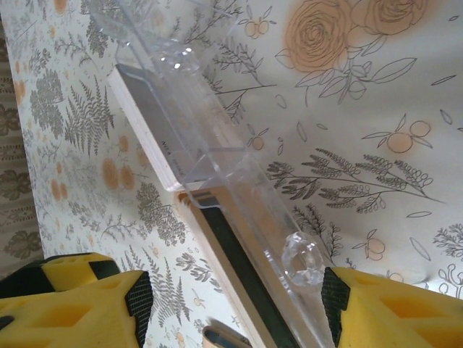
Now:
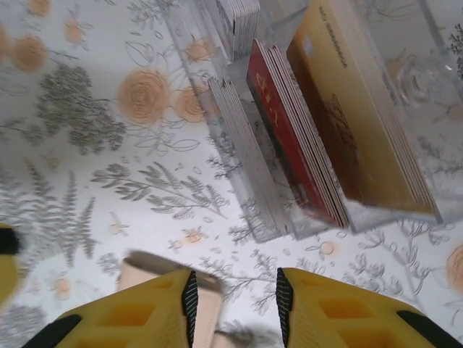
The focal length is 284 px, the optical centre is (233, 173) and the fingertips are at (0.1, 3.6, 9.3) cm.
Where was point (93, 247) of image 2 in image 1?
[189, 313]
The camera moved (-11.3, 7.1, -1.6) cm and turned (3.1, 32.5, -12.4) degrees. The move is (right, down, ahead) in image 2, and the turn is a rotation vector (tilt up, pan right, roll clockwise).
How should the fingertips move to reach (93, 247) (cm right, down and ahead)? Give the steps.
In image 1: (189, 313)
Lens distortion: small
Without the rotation = (189, 313) rotated by (-3.1, -32.5, 12.4) degrees = (-72, 349)
Parallax in x = -72 − 93 = -165 px
Pixels from centre = -72 − 233 = -305 px
Depth = (focal length × move right − pixels from centre × move ahead) ÷ parallax = (284 × (-11.3) − (-305) × (-1.6)) ÷ (-165) = (-3209.2 − 488) ÷ (-165) = -3697.2 ÷ (-165) = 22.4 cm
Right of the camera ≈ -11.2 cm
Down from the camera ≈ 5.9 cm
Offset = (right, down, depth) − fingertips = (-11.2, 5.9, 22.4) − (0.1, 3.6, 9.3) = (-11.3, 2.3, 13.1) cm
Between the fingers? no
